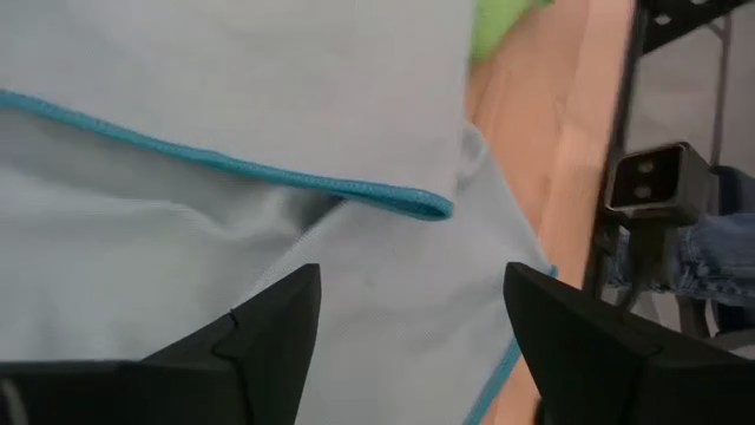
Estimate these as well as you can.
In camera coordinates, the teal hem at pixel (415,202) has a depth of 170 mm.
The TCP must translate sideways to align with the teal hem at pixel (415,202), by 5 mm right.
